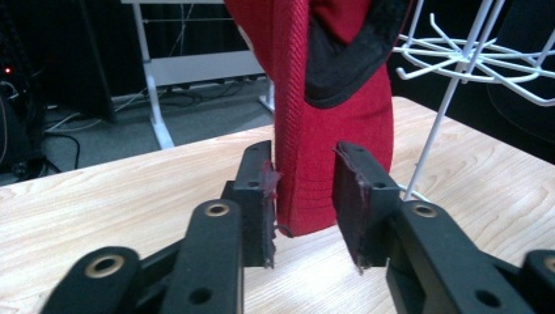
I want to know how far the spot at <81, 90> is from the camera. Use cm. 142.0 centimeters
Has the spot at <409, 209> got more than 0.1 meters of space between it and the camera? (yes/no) no
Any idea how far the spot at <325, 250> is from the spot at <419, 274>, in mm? 258 millimeters
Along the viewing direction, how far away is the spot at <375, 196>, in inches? 3.0 inches
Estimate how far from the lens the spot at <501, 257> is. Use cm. 31.3 centimeters
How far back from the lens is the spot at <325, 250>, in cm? 30.5 centimeters
